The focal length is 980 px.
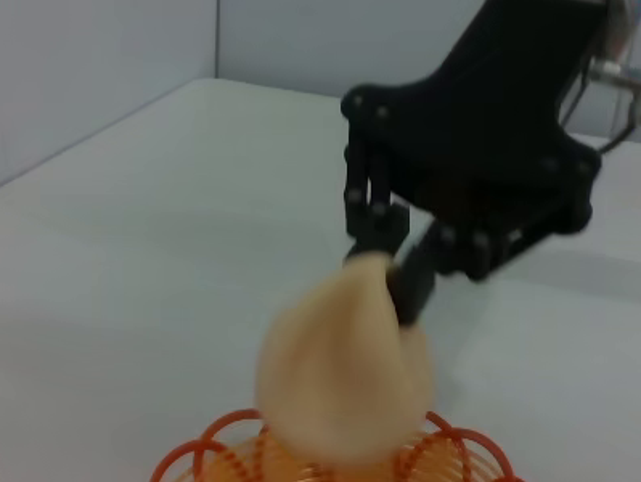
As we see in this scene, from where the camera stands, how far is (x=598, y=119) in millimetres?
927

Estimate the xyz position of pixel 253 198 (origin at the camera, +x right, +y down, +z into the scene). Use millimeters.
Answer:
(-49, -31, 703)

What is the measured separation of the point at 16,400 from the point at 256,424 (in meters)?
0.11

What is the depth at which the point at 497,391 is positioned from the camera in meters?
0.50

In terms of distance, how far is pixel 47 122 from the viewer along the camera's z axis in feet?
2.32

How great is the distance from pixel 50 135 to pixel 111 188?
68 mm

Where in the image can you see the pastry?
[341, 373]

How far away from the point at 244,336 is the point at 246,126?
361 mm

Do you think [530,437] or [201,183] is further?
[201,183]

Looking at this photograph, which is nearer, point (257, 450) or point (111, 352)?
point (257, 450)

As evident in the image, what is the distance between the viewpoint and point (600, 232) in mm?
708

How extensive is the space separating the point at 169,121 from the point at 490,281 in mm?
349

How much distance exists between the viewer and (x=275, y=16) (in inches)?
37.03

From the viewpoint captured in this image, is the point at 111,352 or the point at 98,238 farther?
the point at 98,238

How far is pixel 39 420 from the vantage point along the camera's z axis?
1.435ft

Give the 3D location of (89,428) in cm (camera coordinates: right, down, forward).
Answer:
(-10.4, 8.4, 43.5)

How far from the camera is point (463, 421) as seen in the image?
18.58 inches

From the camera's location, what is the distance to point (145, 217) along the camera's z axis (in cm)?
65.2
